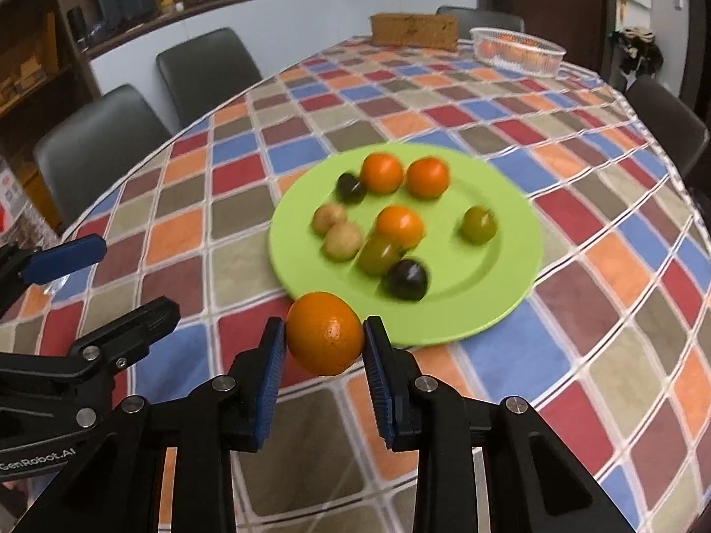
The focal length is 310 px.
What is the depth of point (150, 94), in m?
0.839
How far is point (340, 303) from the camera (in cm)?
12.0
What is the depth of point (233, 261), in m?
0.257
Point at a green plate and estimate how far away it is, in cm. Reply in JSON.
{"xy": [515, 293], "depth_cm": 17.3}
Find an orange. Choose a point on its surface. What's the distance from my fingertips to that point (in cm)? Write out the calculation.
Where the fingertips would meet: pixel (326, 327), depth ≈ 12.9 cm
Orange: pixel (325, 331), depth ≈ 11.0 cm
Forward = object depth - fingertip depth = 11.0 - 12.9 = -1.9 cm
Right of the fingertips ≈ -0.1 cm
Down from the fingertips ≈ -0.4 cm
Straight-line distance = √(forward² + right² + down²) = √((-1.9)² + (-0.1)² + (-0.4)²) = 1.9 cm
